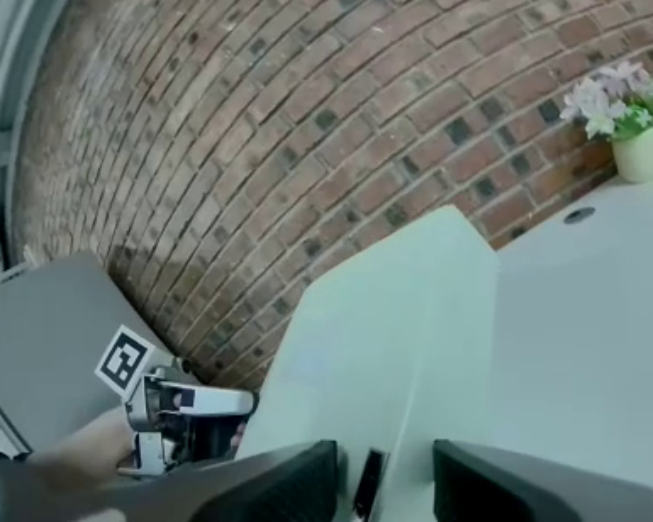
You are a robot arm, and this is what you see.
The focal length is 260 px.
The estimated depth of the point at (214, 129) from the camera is 0.584 metres.
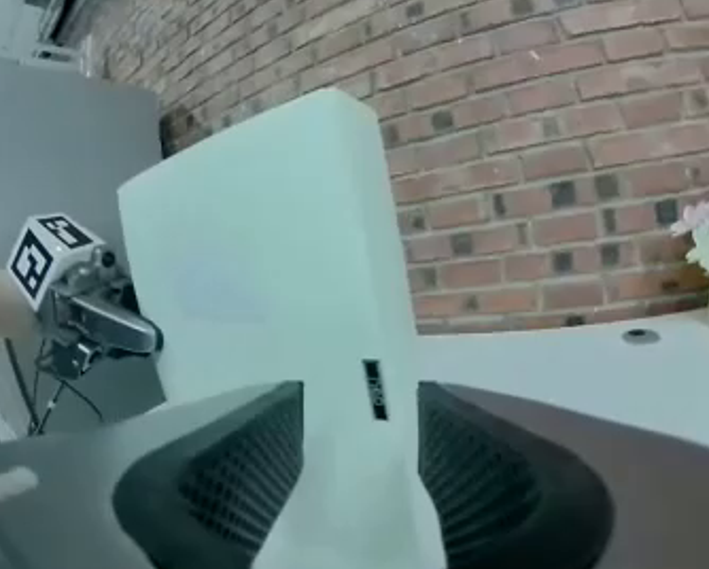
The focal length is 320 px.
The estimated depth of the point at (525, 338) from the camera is 0.530 metres.
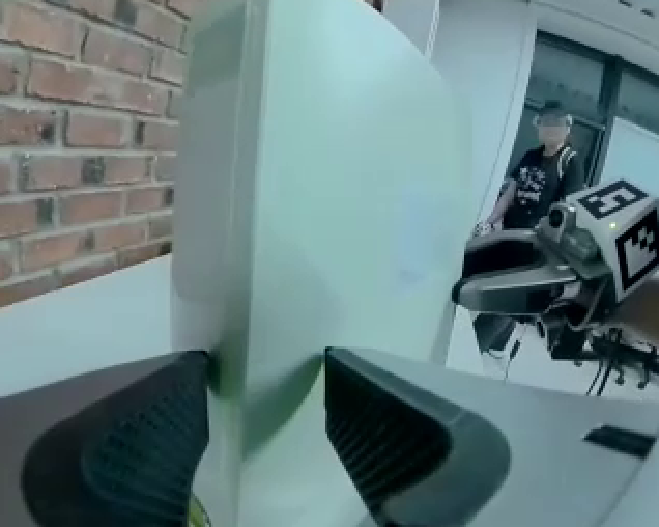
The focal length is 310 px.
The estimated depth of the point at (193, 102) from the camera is 0.086 metres.
